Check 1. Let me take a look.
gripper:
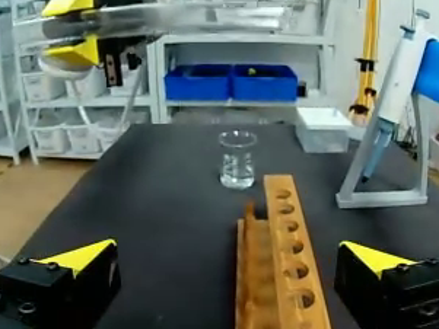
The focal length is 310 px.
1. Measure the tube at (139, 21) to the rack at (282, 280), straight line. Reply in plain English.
The 3D distance between the tube at (139, 21) and the rack at (282, 280) comes to 0.21 m.
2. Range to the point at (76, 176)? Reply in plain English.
In this image, the depth of the point at (76, 176) is roughly 2.12 m.
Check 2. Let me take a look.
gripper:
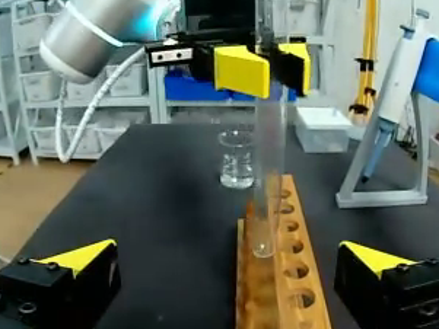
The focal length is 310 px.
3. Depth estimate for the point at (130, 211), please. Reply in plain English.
In this image, the depth of the point at (130, 211) is roughly 0.46 m.
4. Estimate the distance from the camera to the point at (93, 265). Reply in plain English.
The estimated depth of the point at (93, 265) from the camera is 0.09 m.
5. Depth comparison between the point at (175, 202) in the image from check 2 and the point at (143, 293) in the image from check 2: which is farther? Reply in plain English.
Depth comparison of the point at (175, 202) in the image from check 2 and the point at (143, 293) in the image from check 2: the farther is the point at (175, 202) in the image from check 2.
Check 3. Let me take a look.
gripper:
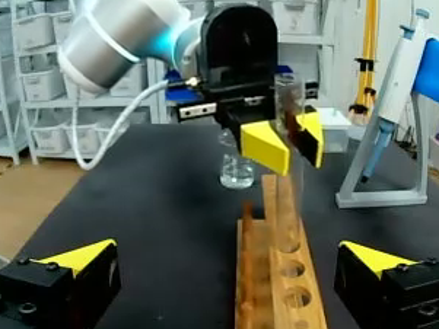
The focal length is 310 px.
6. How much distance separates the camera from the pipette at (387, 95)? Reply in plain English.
The distance between the lens and the pipette at (387, 95) is 0.32 m.
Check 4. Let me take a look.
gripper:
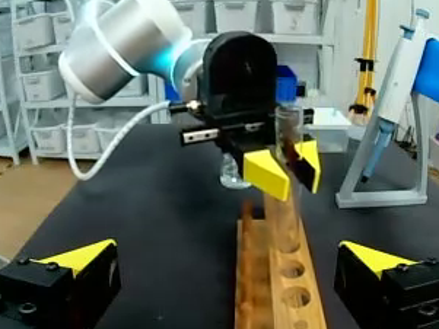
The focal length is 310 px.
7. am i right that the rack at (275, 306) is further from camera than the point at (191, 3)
no
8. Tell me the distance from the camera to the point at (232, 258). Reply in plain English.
Seen from the camera, the point at (232, 258) lies at a depth of 0.37 m.
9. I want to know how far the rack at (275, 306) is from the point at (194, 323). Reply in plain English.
The estimated distance from the point at (194, 323) to the rack at (275, 306) is 0.12 m.
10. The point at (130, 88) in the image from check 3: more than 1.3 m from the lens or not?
yes
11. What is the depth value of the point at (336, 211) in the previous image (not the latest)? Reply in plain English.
As far as I can tell, the point at (336, 211) in the previous image (not the latest) is 0.44 m from the camera.
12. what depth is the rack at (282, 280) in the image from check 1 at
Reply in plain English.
The depth of the rack at (282, 280) in the image from check 1 is 0.23 m.
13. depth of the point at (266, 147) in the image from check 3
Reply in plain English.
Relative to the camera, the point at (266, 147) in the image from check 3 sits at a depth of 0.20 m.
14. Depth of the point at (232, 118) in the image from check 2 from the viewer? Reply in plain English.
The point at (232, 118) in the image from check 2 has a depth from the camera of 2.25 m.
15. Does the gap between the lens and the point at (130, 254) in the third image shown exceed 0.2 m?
yes
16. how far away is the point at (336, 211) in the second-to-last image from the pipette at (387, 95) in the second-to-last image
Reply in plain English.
Measured in 3D, the distance from the pipette at (387, 95) in the second-to-last image to the point at (336, 211) in the second-to-last image is 0.20 m.
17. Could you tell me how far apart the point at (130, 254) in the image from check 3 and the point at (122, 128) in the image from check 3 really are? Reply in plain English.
A straight line from the point at (130, 254) in the image from check 3 to the point at (122, 128) in the image from check 3 would be 1.87 m long.
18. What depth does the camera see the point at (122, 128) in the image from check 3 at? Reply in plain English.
Along the camera's viewing axis, the point at (122, 128) in the image from check 3 is 2.12 m out.
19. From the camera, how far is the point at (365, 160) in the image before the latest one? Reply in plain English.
The estimated depth of the point at (365, 160) in the image before the latest one from the camera is 0.42 m.
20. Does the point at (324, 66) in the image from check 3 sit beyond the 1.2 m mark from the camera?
yes
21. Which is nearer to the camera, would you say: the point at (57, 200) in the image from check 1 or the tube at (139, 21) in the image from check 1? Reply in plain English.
Looking at the point at (57, 200) in the image from check 1 and the tube at (139, 21) in the image from check 1, what sits nearer the lens is the tube at (139, 21) in the image from check 1.
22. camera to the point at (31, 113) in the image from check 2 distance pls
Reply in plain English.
From the lens, the point at (31, 113) in the image from check 2 is about 2.28 m away.
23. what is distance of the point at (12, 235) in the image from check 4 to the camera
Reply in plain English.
Along the camera's viewing axis, the point at (12, 235) in the image from check 4 is 1.49 m out.
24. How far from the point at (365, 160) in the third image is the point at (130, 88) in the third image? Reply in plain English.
The 3D distance between the point at (130, 88) in the third image and the point at (365, 160) in the third image comes to 1.88 m.
